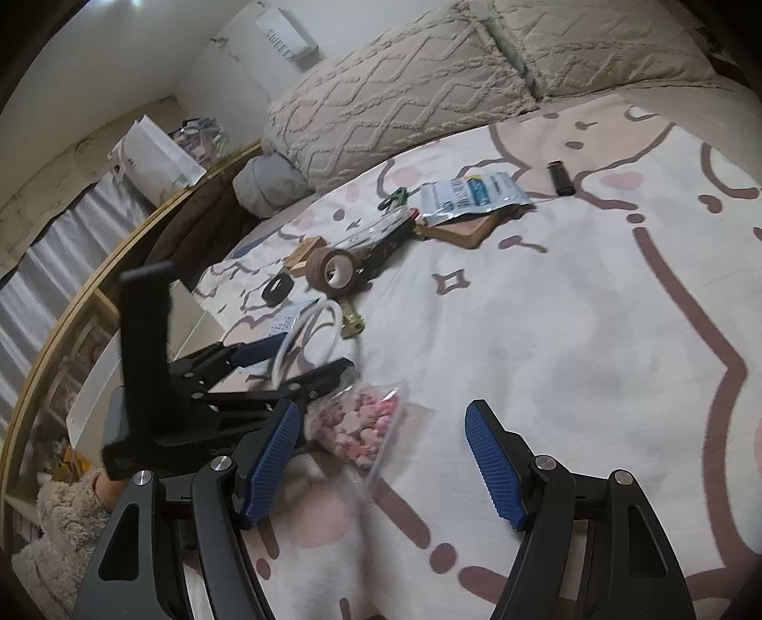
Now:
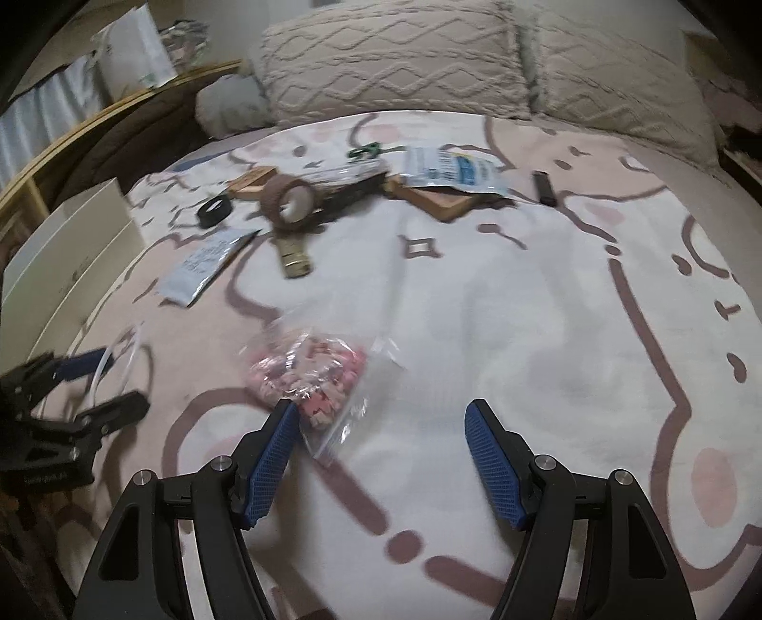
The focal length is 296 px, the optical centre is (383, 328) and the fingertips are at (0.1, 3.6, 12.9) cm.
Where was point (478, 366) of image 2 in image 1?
[508, 382]
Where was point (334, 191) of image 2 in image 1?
[368, 250]
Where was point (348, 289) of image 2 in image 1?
[393, 338]
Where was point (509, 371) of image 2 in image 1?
[538, 381]
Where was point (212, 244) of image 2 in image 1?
[279, 321]
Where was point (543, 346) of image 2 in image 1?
[571, 347]
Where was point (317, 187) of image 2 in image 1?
[352, 251]
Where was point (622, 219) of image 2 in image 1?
[641, 179]
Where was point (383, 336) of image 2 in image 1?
[424, 374]
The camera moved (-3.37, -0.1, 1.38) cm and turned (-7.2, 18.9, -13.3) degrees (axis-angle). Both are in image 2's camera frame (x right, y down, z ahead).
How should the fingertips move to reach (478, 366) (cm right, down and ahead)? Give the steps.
Match in image 1: (508, 382)
Lens distortion: small
Corrected for the turn = (508, 382) rotated by (7.2, -18.9, 13.3) degrees = (393, 356)
Disparity in x = 393 - 478 = -85 px
Pixels from centre = 393 - 383 = 10 px
Depth = (focal length * move right - pixels from centre * move ahead) / disparity = (296 * (-3.37) - 10 * 1.38) / (-85) = (-997.52 - 13.8) / (-85) = -1011.32 / (-85) = 11.9 cm
Right of the camera ≈ 4.0 cm
Down from the camera ≈ 1.6 cm
From the fingertips = (right, down, depth) - fingertips = (4.0, 1.6, 11.9) - (0.1, 3.6, 12.9) = (3.9, -2.0, -1.0) cm
Is that point where the fingertips would close? no
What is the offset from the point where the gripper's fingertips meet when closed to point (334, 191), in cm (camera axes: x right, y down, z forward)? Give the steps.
Match in image 1: (368, 250)
Lens distortion: too large to triangulate
Estimated depth ≈ 21.5 cm
Right of the camera ≈ -3.9 cm
Down from the camera ≈ -10.9 cm
From the fingertips = (right, down, depth) - fingertips = (-3.9, -10.9, 21.5) - (0.1, 3.6, 12.9) = (-4.0, -14.5, 8.6) cm
Is that point where the fingertips would close? no
